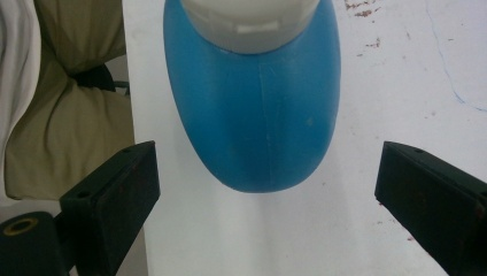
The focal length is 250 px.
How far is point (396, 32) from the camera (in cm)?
24.1
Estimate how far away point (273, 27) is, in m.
0.048
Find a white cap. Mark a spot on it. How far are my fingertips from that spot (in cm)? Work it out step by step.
Where the fingertips would meet: at (263, 152), depth ≈ 11.2 cm
White cap: at (247, 25), depth ≈ 4.6 cm
Forward = object depth − fingertip depth = 4.6 − 11.2 = -6.6 cm
Right of the fingertips ≈ -0.8 cm
Down from the fingertips ≈ -2.7 cm
Distance = √(forward² + right² + down²) = √((-6.6)² + (-0.8)² + (-2.7)²) = 7.2 cm
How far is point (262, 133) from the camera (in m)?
0.066
